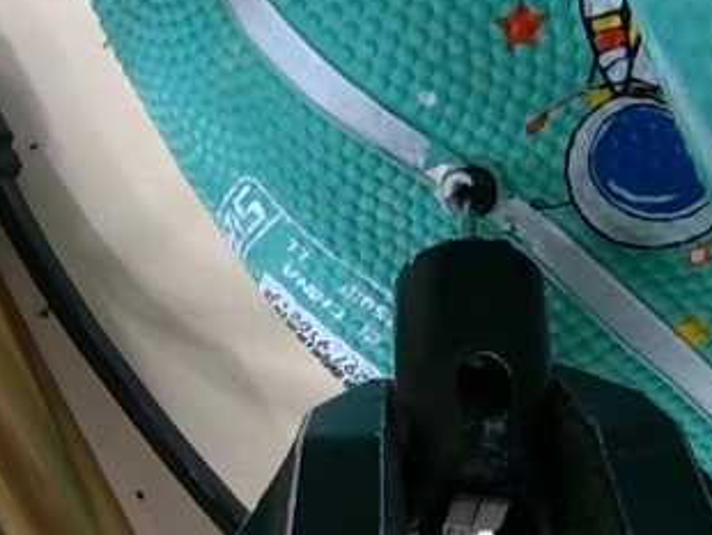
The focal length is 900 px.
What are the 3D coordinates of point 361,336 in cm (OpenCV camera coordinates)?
(0.1, 1.0, 12.9)

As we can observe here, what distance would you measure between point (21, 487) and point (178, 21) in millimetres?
128

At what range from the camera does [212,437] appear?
228mm

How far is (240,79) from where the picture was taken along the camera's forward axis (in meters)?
0.124

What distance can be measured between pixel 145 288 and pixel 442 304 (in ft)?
0.473

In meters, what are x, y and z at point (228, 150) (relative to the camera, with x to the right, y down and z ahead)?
(-0.018, -0.017, 0.131)

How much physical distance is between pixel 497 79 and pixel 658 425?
0.148 ft

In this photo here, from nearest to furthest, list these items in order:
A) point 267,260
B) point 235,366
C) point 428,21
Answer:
1. point 428,21
2. point 267,260
3. point 235,366

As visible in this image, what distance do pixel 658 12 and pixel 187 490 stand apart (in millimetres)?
178

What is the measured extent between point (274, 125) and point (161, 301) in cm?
11.3

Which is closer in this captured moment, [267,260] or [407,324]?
[407,324]

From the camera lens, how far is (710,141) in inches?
2.62

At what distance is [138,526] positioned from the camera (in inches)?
9.18

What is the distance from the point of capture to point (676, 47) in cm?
6.6

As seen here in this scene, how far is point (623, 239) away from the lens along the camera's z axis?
0.349 ft

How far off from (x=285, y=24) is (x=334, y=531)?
0.070 metres

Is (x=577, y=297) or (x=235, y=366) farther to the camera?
(x=235, y=366)

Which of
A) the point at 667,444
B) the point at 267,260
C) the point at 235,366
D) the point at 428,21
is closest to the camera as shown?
the point at 667,444

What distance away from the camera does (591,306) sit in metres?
0.111

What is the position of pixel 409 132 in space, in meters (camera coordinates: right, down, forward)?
(0.007, -0.017, 0.112)

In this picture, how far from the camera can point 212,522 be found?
230 mm

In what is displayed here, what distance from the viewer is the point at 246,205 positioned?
0.134m

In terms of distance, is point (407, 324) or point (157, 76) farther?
point (157, 76)
